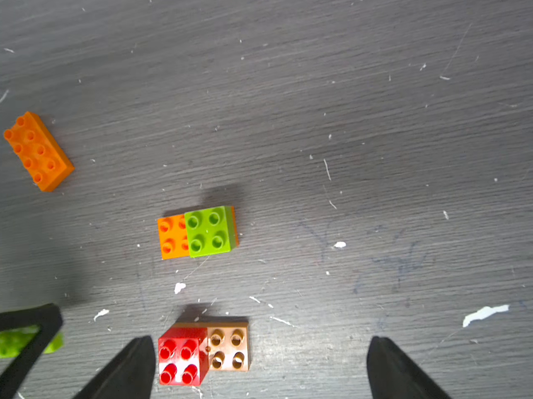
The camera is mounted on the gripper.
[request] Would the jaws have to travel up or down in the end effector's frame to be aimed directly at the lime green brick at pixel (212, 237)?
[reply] down
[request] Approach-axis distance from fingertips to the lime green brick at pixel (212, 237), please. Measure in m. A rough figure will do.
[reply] 0.10
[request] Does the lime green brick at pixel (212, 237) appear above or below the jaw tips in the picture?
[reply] above
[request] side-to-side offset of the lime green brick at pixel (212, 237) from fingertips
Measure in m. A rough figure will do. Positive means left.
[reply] 0.04
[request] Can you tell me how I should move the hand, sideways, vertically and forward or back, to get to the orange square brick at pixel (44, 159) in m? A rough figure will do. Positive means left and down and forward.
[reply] [0.20, 0.00, 0.17]
